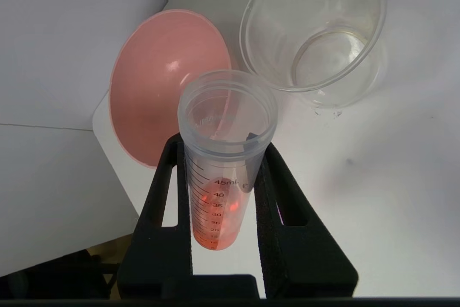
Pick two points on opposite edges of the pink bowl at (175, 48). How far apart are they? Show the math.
True size ≈ 14.7 cm
Edge pixels: (116, 136), (206, 18)
Size in the image = √((206 - 116)² + (136 - 18)²) = 148 px
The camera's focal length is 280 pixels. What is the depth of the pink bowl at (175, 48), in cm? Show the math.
Depth = focal length · true size / size in the image = 280 · 14.7 / 148 = 27.8 cm
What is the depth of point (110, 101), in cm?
29.9
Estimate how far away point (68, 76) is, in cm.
35.2
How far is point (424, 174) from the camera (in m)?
0.21
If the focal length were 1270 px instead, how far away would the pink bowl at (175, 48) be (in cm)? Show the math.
Depth = focal length · true size / size in the image = 1270 · 14.7 / 148 = 126.1 cm
